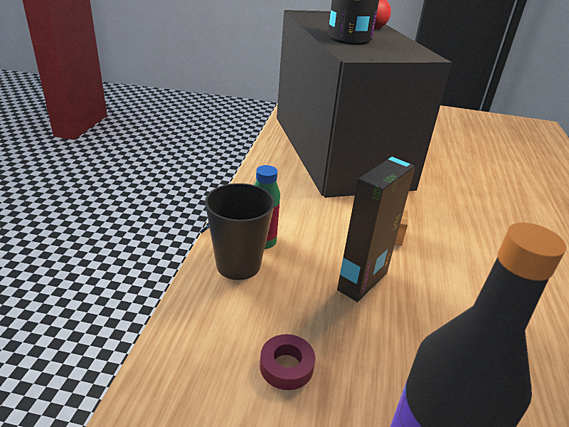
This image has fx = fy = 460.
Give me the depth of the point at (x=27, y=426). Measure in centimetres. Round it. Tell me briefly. 131 centimeters, roughly.
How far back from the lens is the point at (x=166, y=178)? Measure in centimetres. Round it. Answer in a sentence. I'd estimate 247 centimeters.
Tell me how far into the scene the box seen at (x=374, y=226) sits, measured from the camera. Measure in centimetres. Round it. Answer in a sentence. It's about 55 centimeters away.
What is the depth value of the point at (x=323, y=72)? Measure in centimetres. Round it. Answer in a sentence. It's about 78 centimeters away.
